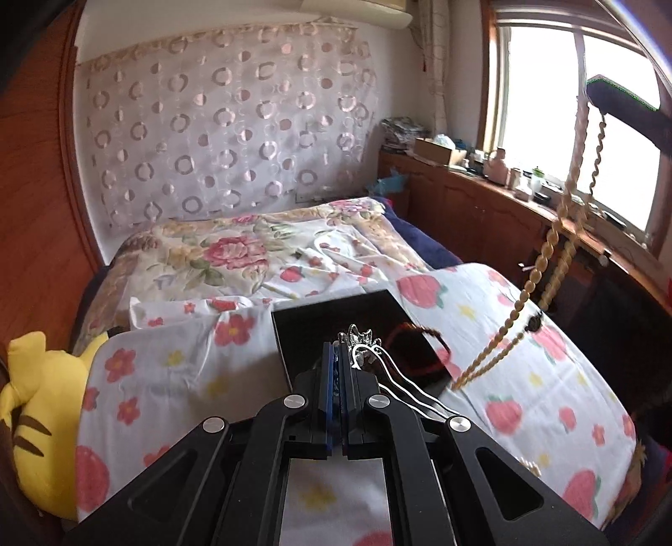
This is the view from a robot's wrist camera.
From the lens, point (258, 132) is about 5.2 feet away.
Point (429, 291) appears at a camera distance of 1.2 feet.
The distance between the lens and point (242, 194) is 6.0 feet.
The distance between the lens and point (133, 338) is 0.9 feet.
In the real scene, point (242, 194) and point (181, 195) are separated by 1.6 feet, point to point.
